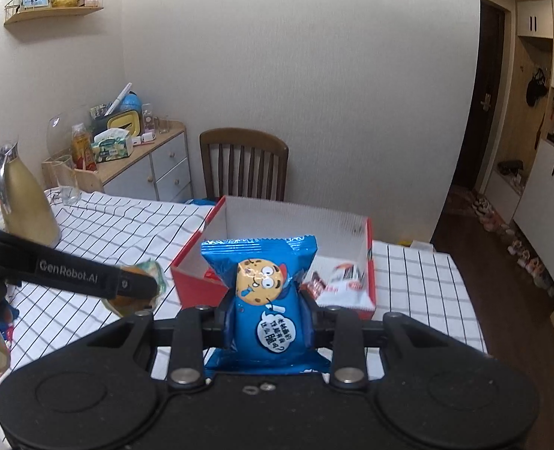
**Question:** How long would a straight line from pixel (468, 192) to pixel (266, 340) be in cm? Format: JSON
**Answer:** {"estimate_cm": 313.8}

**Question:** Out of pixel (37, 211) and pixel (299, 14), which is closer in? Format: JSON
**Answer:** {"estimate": "pixel (37, 211)"}

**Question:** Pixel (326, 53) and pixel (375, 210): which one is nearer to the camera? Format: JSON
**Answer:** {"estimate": "pixel (326, 53)"}

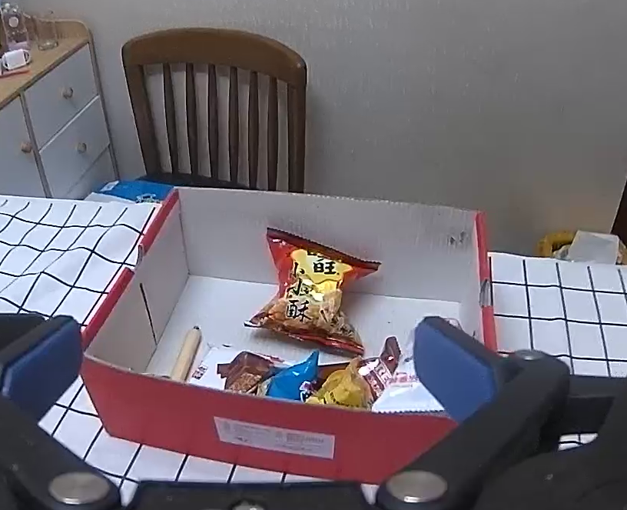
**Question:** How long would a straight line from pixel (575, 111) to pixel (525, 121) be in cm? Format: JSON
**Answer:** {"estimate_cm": 12.0}

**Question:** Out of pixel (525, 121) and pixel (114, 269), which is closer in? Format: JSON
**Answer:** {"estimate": "pixel (114, 269)"}

